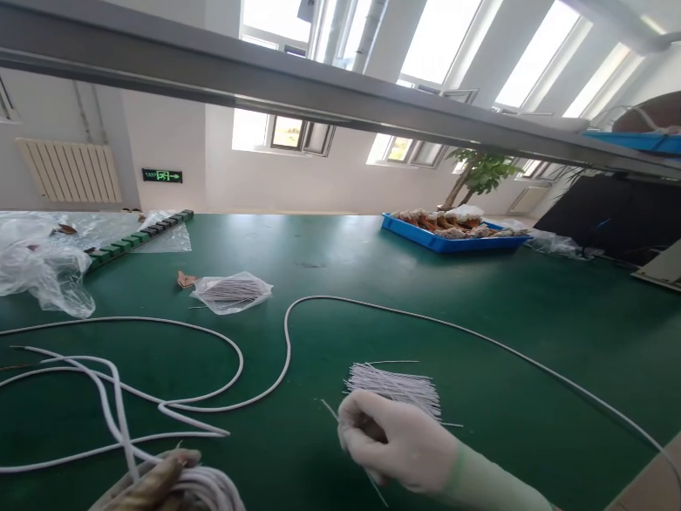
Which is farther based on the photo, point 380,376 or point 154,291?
point 154,291

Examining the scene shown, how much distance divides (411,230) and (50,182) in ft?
9.784

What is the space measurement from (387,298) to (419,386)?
0.977 ft

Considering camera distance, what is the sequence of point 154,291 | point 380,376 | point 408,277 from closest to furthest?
point 380,376 → point 154,291 → point 408,277

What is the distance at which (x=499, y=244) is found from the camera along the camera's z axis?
1236 millimetres

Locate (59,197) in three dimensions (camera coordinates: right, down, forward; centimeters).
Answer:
(-254.2, -71.6, 210.4)

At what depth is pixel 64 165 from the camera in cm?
199.0

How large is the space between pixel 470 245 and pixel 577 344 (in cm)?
52.9

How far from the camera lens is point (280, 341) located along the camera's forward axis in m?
0.451

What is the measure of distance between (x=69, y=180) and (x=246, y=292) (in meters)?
2.842

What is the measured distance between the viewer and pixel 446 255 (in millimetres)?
1180

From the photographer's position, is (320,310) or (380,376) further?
(320,310)

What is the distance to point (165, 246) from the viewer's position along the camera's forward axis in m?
0.672

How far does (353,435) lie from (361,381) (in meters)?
0.169

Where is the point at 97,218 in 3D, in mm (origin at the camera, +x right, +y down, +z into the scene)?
(-772, -162, 758)

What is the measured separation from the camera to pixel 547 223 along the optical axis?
1.742 metres

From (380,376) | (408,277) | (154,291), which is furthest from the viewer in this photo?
(408,277)

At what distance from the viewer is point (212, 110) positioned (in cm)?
220.8

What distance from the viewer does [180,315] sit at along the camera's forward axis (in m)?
0.455

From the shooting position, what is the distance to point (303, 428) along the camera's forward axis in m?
0.331

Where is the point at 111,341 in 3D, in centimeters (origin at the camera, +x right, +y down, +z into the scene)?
(-35.6, 17.7, 35.6)

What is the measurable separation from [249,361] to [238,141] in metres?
2.927
